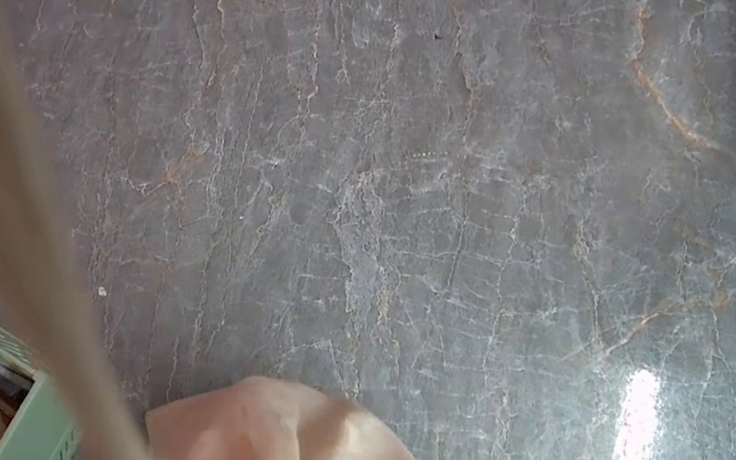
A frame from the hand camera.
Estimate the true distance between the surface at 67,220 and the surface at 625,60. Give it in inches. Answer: Best guess: 16.6 in.
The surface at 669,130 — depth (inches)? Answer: The depth is 17.9 in.
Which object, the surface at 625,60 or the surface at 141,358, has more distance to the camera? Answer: I'd go with the surface at 625,60.
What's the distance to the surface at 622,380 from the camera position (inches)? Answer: Roughly 15.6 in.
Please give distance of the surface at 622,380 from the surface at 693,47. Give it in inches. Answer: My estimate is 9.2 in.
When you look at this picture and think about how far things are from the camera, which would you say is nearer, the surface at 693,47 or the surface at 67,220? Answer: That would be the surface at 67,220.
